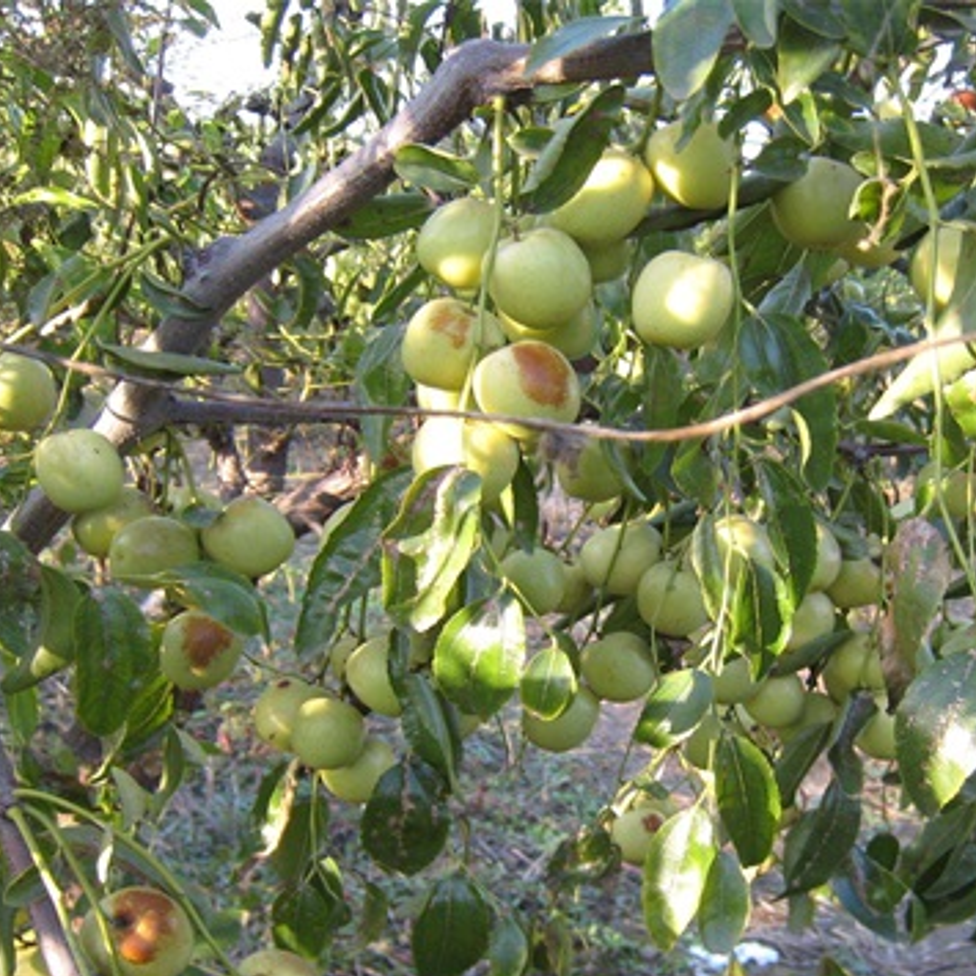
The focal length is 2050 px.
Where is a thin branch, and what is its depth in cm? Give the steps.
Position in the image: (334, 210)
Edge pixels: (9, 523), (647, 34)
Size in pixels = sqrt((647 - 9)**2 + (523 - 34)**2) = 804 px
Actual size ~ 28.5 cm
Depth = focal length * actual size / size in pixels = 2050 * 28.5 / 804 = 72.7 cm
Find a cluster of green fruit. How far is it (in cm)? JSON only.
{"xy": [9, 966], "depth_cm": 74.8}
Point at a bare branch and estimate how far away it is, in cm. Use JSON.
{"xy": [9, 834], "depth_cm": 73.0}
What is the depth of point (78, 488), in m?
0.736
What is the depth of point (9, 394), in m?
0.771
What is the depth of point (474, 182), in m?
0.656
